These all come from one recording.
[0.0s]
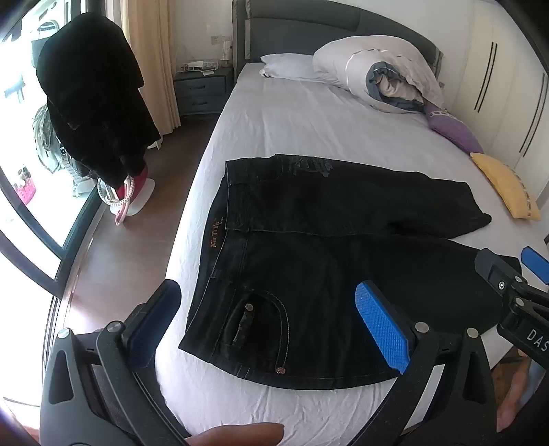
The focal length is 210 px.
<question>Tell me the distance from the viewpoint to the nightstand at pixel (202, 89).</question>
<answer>The nightstand at pixel (202, 89) sits about 58.5 in away.</answer>
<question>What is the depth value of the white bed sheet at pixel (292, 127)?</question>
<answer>24.0 in from the camera.</answer>
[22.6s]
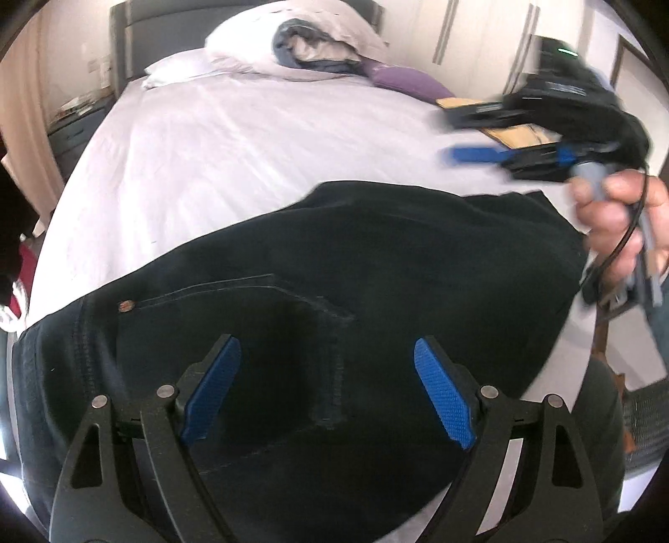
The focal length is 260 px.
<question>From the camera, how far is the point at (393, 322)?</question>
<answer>7.2 in, roughly.</answer>
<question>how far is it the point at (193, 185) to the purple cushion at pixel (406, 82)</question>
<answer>Approximately 42.2 in.</answer>
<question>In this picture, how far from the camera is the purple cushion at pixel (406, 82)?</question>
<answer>I'd estimate 34.2 in.</answer>
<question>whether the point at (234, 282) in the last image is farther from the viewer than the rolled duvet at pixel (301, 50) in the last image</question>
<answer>No.</answer>
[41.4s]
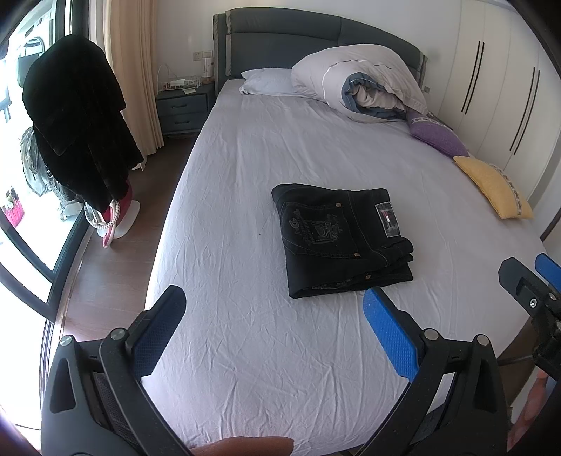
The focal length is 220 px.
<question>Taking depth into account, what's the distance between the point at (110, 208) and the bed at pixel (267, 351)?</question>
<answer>Straight line: 46.6 in.</answer>
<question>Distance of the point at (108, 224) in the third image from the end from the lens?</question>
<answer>Close to 43.5 in.</answer>
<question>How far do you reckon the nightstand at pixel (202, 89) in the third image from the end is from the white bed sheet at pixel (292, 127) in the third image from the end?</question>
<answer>They're about 53.7 in apart.</answer>
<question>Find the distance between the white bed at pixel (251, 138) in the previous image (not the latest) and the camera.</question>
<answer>The depth is 14.5 in.</answer>
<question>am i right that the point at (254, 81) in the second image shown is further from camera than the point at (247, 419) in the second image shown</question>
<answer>Yes.</answer>
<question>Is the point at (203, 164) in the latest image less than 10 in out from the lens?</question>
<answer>No.</answer>
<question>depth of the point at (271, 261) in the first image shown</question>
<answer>12.1 in or so.</answer>
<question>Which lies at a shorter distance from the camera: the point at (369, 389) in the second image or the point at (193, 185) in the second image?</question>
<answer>Closer: the point at (369, 389) in the second image</answer>
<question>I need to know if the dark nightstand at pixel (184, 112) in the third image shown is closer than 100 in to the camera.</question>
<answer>Yes.</answer>
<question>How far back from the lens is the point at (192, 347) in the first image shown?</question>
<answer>Estimated at 8.2 in.</answer>
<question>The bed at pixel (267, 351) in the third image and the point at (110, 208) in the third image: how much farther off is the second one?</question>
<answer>Approximately 27.0 in.</answer>
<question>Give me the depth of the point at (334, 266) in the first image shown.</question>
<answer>About 12.1 in.</answer>
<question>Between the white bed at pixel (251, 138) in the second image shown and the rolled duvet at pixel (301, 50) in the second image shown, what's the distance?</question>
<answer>Just about 28.1 in.</answer>
